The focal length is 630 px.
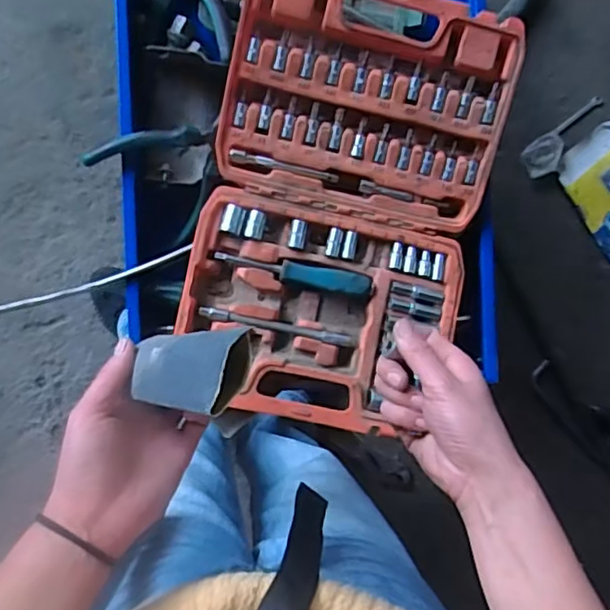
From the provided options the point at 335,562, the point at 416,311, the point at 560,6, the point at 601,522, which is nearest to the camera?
the point at 335,562

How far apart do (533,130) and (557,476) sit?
694 millimetres

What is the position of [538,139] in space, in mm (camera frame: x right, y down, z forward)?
(454, -322, 1215)

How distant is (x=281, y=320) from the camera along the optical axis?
0.572 m

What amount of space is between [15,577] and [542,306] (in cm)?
109.9

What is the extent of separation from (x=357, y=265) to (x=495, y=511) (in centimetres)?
25.1

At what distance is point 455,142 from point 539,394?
83.3 cm

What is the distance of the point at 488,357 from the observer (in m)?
0.595

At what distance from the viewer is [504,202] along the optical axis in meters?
1.235

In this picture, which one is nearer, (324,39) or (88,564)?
(88,564)

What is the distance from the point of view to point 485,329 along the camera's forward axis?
0.598m

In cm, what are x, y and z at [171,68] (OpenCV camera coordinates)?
(-12.7, -22.4, 59.5)

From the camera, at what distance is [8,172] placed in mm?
1258

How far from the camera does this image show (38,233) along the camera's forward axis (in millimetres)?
1255

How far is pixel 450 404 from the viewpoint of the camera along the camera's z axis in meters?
0.414

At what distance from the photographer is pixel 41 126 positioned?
1255 millimetres

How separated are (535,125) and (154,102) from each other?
33.95 inches

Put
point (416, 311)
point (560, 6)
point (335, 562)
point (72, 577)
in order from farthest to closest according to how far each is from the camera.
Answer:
point (560, 6), point (416, 311), point (335, 562), point (72, 577)

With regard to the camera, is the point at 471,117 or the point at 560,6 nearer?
the point at 471,117

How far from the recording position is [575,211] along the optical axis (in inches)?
48.74

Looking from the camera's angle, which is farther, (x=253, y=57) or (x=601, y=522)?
(x=601, y=522)

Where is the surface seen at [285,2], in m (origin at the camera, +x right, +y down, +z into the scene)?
(-0.017, -0.254, 0.525)

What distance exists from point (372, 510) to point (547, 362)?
68.7 centimetres
